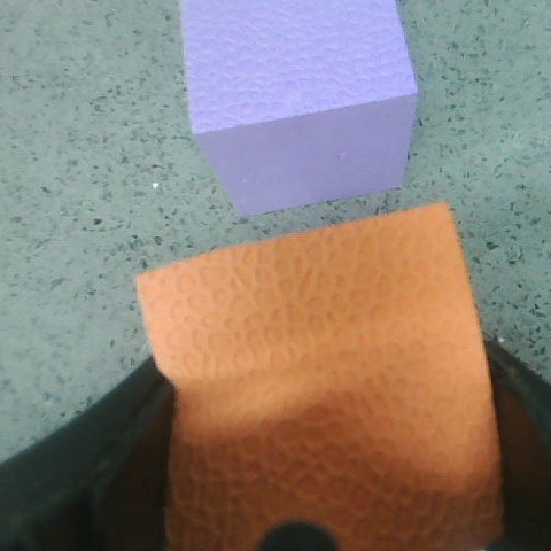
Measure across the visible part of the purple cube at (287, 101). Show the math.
Actual size ≈ 6.0 cm
Edges: (189, 109), (416, 92)
Size in pixels = √((416 − 189)² + (109 − 92)²) = 228 px
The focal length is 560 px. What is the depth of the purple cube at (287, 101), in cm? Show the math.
Distance = focal length × actual size / size in pixels = 560 × 6.0 / 228 = 14.7 cm
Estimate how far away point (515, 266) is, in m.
0.19
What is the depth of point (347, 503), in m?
0.09
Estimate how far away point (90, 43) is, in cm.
23.5
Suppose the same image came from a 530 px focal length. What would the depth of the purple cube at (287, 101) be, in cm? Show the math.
Distance = focal length × actual size / size in pixels = 530 × 6.0 / 228 = 13.9 cm
